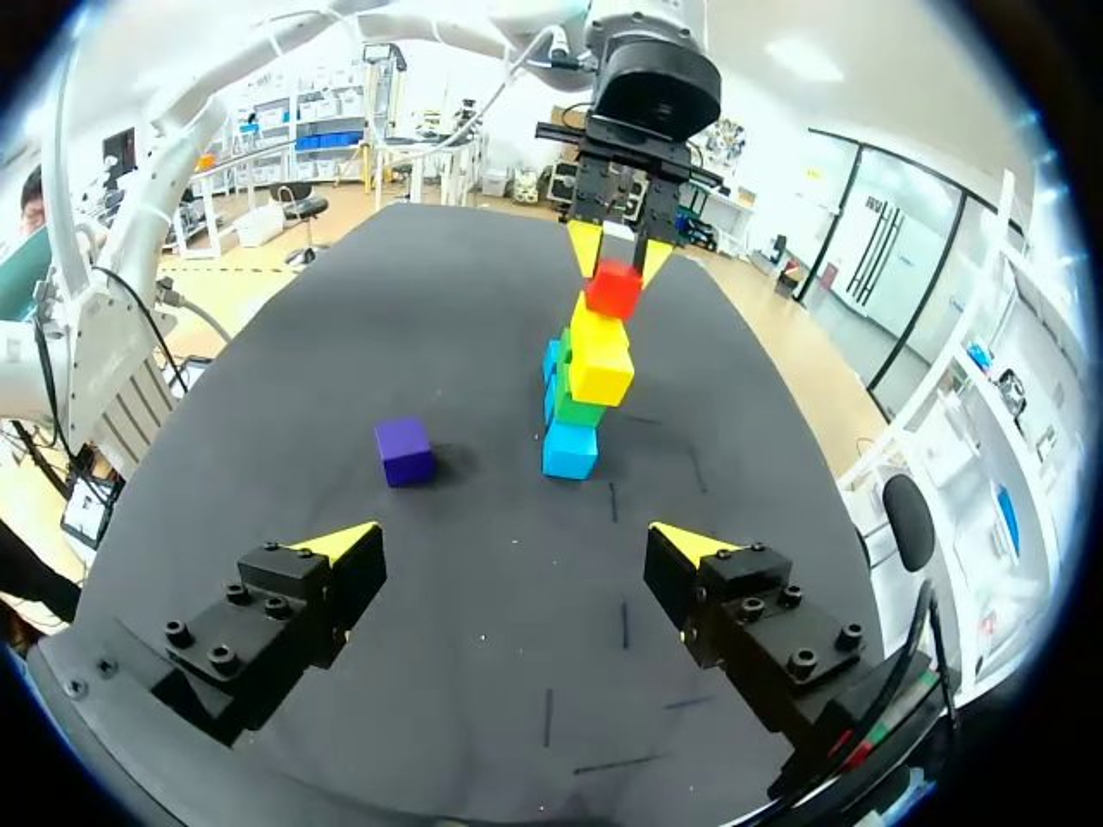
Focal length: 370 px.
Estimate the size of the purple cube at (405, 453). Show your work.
Actual size ~ 4.1 cm
Edge pixels: (397, 420), (413, 482)
Size in pixels = sqrt((413 - 397)**2 + (482 - 420)**2) = 64 px
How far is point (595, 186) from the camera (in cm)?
20.7
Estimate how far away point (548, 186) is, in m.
3.328
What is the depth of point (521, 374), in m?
0.323
